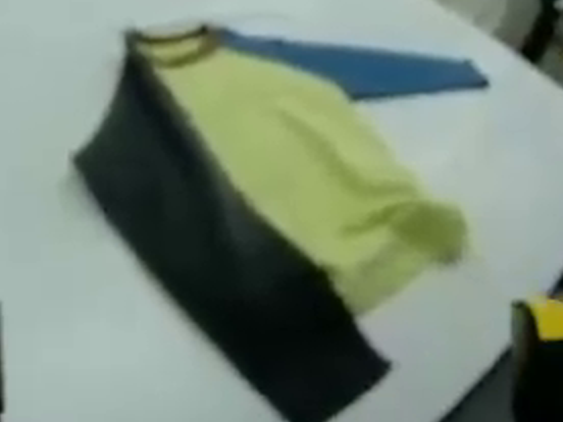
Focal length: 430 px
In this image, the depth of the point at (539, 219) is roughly 0.453 meters.
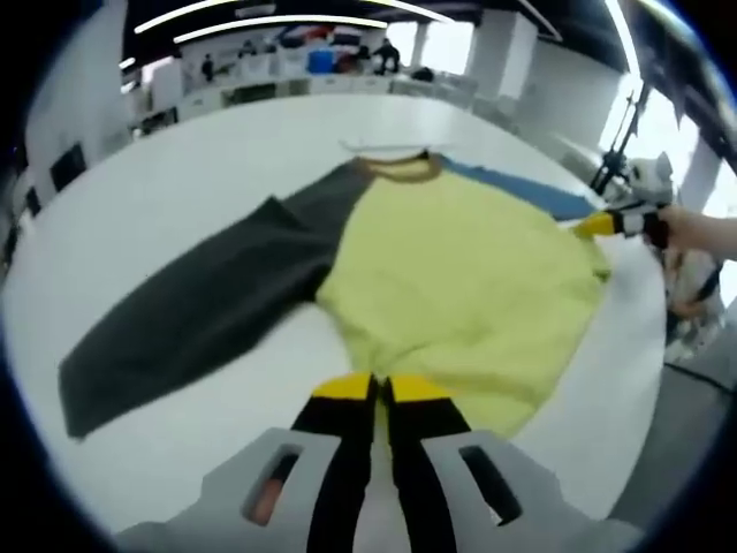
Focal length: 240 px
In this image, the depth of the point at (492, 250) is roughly 0.229 meters.
